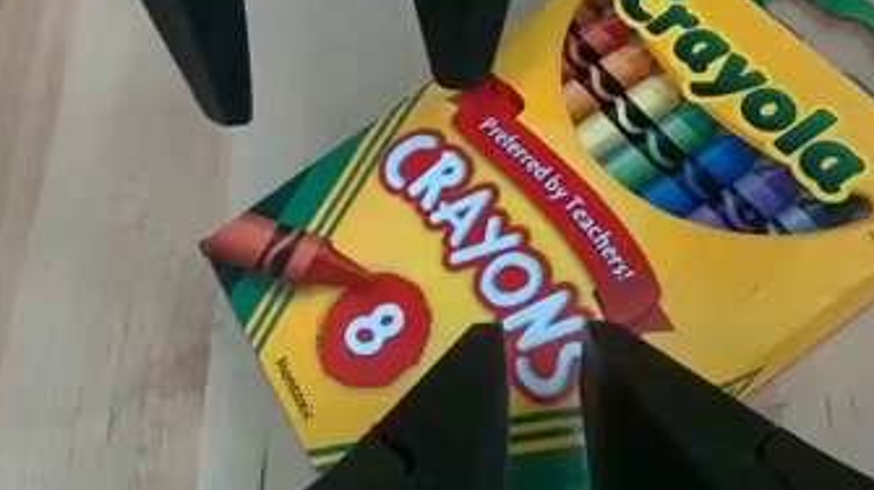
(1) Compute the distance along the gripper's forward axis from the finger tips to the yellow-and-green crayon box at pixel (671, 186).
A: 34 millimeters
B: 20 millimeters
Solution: B
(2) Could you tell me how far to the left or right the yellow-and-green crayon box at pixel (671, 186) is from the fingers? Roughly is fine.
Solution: 17 millimeters to the right
